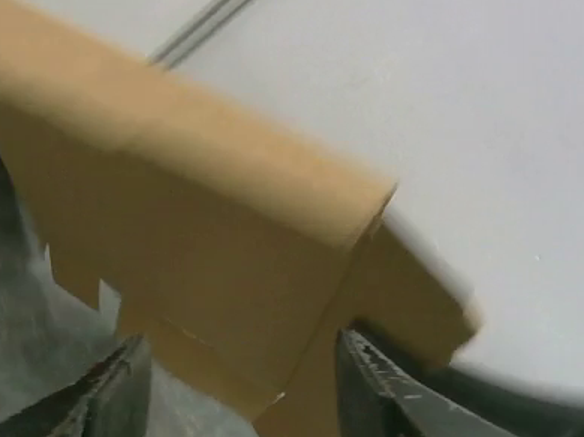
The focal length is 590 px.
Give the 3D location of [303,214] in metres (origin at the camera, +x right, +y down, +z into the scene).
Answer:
(0.004, -0.001, 0.245)

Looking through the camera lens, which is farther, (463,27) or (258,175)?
(463,27)

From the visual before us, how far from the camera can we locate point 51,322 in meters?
0.515

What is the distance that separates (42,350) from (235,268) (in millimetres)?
281

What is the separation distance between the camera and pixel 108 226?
0.316 m

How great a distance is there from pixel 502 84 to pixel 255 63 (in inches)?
13.66

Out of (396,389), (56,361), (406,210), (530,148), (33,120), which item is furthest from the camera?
(406,210)

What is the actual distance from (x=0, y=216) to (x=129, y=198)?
0.312 m

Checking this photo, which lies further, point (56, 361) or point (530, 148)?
point (530, 148)

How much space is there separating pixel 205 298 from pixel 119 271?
2.45 inches

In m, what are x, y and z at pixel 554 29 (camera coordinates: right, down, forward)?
(0.300, -0.216, 0.716)

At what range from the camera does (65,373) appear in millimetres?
498

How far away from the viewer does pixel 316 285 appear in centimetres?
28.4

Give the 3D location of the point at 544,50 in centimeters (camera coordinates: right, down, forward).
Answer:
(29.1, -19.3, 71.9)

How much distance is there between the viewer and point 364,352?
0.423 feet

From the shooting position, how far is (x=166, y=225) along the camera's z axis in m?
0.293

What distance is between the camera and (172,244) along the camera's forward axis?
306mm

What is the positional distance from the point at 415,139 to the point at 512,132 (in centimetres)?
11.5

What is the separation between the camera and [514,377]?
705 millimetres

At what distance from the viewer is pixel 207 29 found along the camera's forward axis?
91.0cm

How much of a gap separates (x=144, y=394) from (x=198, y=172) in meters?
0.124

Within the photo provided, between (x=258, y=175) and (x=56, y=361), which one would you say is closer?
(x=258, y=175)

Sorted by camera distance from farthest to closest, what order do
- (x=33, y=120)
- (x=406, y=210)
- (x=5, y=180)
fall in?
(x=406, y=210) > (x=5, y=180) > (x=33, y=120)
